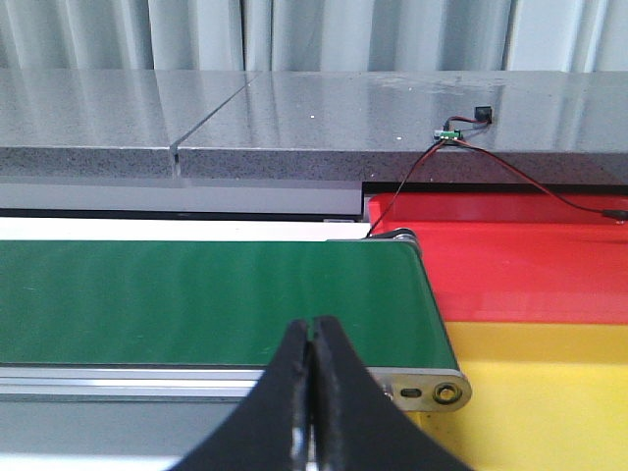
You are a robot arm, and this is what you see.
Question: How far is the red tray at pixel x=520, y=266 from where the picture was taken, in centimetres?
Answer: 49.2

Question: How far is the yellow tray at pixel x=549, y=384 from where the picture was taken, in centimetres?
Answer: 34.8

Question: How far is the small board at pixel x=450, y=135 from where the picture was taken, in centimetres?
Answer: 55.9

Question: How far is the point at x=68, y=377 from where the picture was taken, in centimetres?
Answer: 27.7

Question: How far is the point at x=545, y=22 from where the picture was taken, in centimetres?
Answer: 101.5

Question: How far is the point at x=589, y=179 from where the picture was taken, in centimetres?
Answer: 54.5

